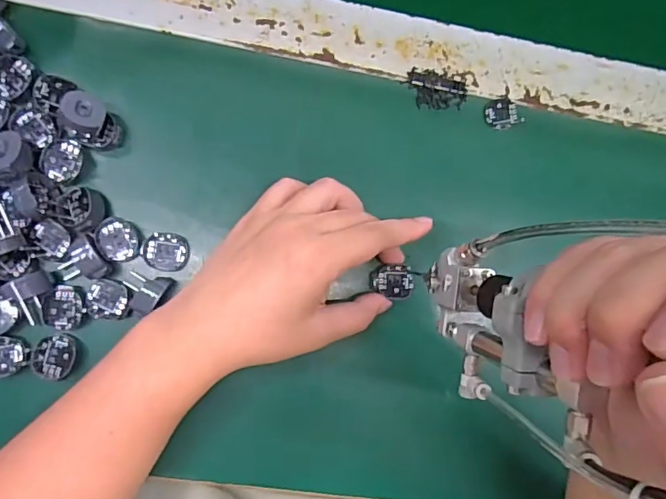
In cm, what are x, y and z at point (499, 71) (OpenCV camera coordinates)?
(12.3, -13.2, 37.4)

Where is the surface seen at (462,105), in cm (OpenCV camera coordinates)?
(9.5, -10.6, 37.0)

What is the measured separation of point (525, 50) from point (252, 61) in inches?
7.93

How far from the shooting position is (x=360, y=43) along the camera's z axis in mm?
360

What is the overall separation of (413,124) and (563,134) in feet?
0.373

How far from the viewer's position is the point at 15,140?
305 millimetres

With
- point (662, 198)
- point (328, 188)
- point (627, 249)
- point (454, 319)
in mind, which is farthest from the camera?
point (662, 198)

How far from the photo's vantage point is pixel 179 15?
13.54 inches

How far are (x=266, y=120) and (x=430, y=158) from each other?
0.406 ft

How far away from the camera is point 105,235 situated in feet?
1.063

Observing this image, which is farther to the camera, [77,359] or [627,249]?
[77,359]

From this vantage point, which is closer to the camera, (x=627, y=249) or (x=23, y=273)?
(x=627, y=249)

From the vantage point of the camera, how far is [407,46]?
36.5cm

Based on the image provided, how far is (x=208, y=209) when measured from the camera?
1.129 feet

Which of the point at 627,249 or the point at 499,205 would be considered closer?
the point at 627,249

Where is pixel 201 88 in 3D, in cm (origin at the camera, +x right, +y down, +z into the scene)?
(-9.1, -11.1, 34.6)

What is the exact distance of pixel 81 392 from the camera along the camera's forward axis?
0.288 m

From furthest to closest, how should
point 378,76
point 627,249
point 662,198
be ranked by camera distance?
1. point 662,198
2. point 378,76
3. point 627,249

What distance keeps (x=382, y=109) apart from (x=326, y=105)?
0.041 m

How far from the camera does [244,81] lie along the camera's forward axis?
0.349m

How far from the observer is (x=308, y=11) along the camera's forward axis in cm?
35.6

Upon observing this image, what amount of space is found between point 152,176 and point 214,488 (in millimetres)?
217

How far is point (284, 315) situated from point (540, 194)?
22.4 cm
